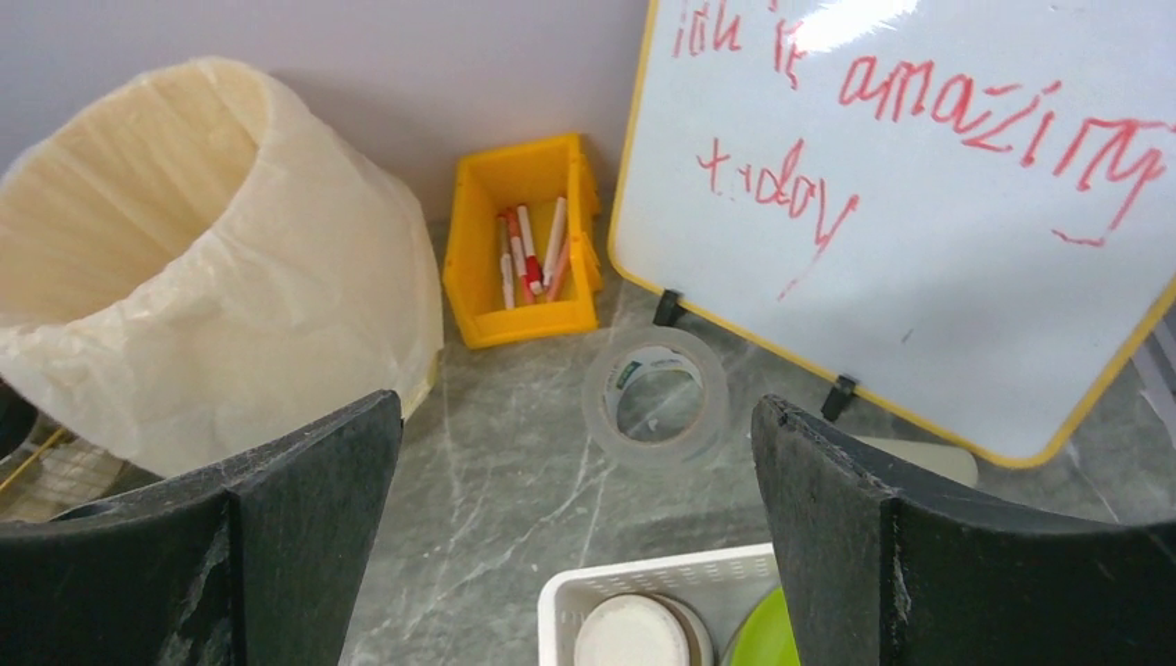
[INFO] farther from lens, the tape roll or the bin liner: the tape roll
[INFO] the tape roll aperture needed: 0.109 m
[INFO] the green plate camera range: 0.376 m
